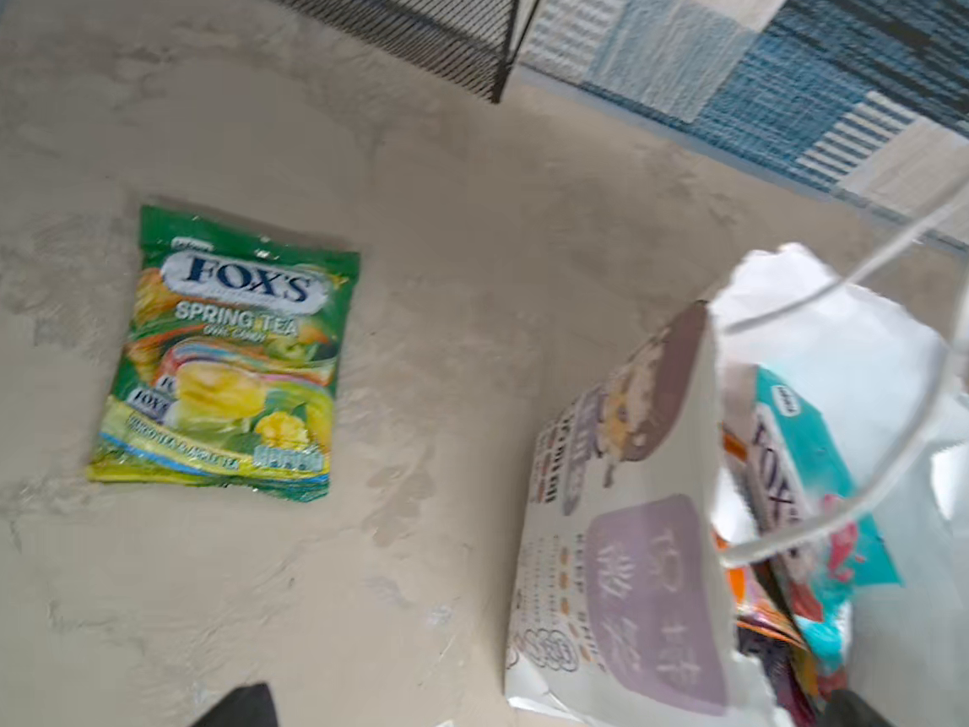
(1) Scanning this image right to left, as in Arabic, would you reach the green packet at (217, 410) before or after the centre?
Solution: After
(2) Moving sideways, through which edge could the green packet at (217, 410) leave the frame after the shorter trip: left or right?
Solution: Left
